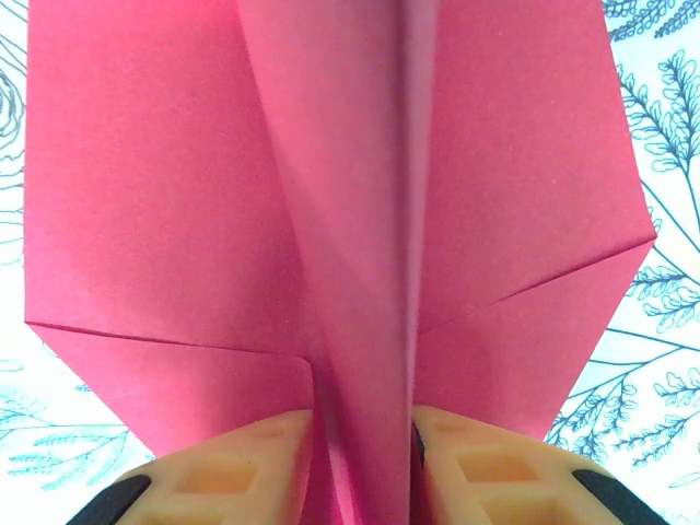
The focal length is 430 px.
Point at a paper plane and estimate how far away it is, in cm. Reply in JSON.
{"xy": [164, 197], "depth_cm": 7.7}
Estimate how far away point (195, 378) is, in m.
0.08
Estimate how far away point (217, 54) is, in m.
0.07
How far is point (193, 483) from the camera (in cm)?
6.4
